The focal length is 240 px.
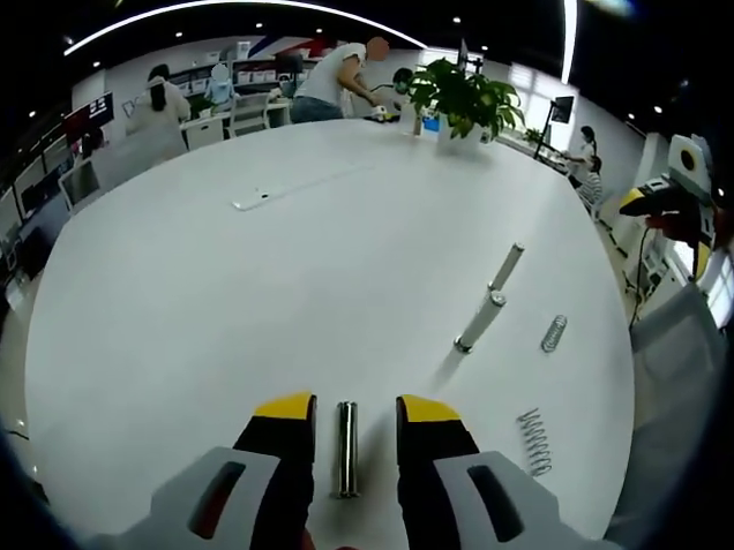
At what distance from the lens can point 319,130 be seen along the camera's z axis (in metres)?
0.749

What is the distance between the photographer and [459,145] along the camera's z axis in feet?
2.151

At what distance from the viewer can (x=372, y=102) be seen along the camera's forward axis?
1.166 m

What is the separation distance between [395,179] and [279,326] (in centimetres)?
34.2

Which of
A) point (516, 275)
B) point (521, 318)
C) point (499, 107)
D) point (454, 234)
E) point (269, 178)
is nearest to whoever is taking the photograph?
point (521, 318)

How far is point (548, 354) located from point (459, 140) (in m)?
0.688

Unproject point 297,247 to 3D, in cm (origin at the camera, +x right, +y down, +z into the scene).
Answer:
(-7.1, -2.9, 24.1)

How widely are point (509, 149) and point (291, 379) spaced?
5.717 feet

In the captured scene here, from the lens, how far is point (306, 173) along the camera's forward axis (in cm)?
40.2

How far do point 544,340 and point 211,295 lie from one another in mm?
303

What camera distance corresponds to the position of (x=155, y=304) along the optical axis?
0.164 metres

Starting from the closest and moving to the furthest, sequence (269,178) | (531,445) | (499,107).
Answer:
(531,445)
(269,178)
(499,107)

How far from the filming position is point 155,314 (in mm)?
157

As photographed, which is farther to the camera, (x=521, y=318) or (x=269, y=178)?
(x=269, y=178)

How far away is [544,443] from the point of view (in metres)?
0.111

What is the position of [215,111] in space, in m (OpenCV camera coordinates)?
(-1.953, -2.174, 2.188)

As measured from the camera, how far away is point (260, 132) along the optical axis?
0.751 meters

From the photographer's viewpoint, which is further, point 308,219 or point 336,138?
point 336,138

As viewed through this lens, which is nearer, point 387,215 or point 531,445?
point 531,445

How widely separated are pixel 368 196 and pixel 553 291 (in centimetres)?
28.5

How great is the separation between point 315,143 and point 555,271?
2.032ft

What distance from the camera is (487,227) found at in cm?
32.4

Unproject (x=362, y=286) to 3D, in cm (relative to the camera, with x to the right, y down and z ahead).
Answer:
(-0.4, 1.0, 21.0)
